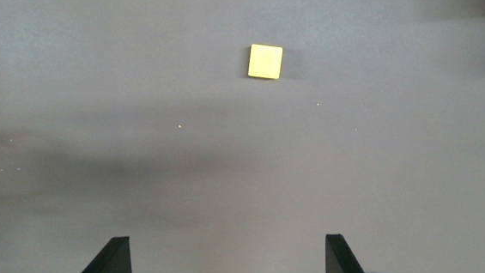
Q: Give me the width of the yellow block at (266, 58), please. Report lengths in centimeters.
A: That'd be about 4.9 cm.
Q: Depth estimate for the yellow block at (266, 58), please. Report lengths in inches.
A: About 20.8 in from the camera.
